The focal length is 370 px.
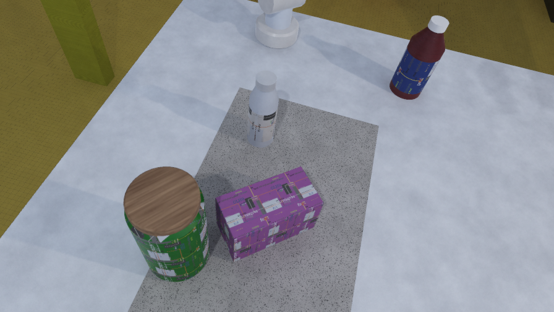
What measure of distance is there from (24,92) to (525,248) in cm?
206.3

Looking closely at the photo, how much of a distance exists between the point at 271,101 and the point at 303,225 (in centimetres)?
18.1

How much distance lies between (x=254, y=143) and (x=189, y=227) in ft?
0.840

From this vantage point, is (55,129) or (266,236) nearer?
(266,236)

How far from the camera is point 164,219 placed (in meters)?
0.358

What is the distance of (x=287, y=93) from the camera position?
692mm

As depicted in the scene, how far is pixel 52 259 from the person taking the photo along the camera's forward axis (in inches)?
18.66

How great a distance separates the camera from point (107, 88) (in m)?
1.859

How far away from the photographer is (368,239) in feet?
1.758

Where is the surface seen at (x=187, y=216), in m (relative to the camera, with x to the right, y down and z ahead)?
(-0.088, 0.059, 0.362)

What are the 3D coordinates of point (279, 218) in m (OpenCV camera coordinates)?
(0.003, 0.077, 0.457)

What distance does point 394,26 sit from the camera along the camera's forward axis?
7.984 feet

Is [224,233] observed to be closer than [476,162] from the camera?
Yes

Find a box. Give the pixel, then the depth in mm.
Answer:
[267,212], 460 mm

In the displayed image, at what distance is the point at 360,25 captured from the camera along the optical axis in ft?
7.879

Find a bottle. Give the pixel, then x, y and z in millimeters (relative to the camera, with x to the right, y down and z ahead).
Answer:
[420, 59], at (249, -167, 642)

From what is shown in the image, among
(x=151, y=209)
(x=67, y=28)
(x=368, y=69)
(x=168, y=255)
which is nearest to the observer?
(x=151, y=209)

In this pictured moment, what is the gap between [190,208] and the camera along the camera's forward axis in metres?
0.367

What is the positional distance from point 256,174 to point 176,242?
0.224m

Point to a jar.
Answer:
[168, 222]
